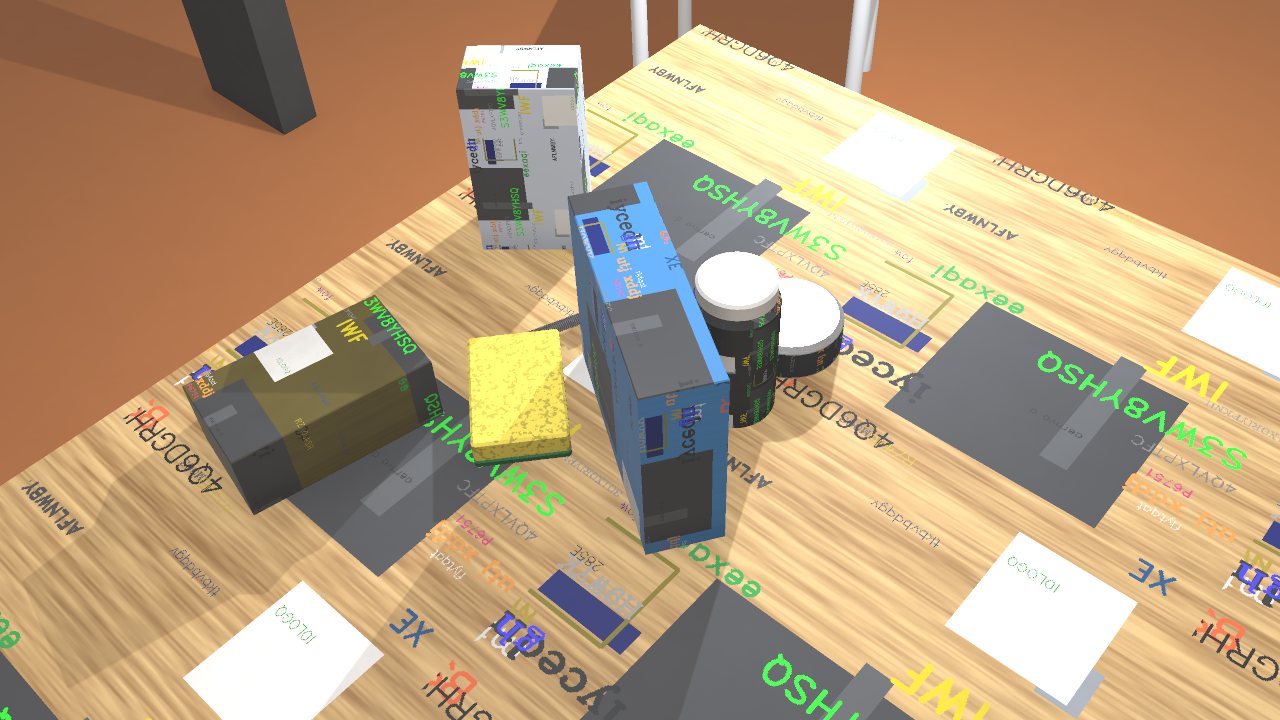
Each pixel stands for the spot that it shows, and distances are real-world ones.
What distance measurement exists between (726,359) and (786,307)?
11.9 centimetres

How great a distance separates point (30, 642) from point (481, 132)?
49.0cm

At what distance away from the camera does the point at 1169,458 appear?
0.87 m

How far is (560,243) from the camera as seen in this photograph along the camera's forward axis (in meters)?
1.04

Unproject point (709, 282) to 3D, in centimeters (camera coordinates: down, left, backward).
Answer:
(-5.3, -4.8, -82.3)

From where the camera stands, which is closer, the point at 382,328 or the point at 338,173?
the point at 382,328

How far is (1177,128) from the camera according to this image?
2315 mm

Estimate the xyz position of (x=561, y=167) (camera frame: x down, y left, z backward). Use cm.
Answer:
(-15.8, 6.4, -98.0)

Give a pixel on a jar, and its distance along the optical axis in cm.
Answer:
(743, 328), 81.9 cm

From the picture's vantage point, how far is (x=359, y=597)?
2.662 feet

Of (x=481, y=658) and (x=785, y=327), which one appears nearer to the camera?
(x=481, y=658)

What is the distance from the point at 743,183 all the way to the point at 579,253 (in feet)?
1.01

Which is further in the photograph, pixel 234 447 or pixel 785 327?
pixel 785 327

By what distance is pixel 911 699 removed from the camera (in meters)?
0.75

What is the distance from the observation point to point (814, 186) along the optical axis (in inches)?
43.09

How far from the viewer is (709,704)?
0.75 meters

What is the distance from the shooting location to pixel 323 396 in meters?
0.85

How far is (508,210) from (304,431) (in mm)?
278
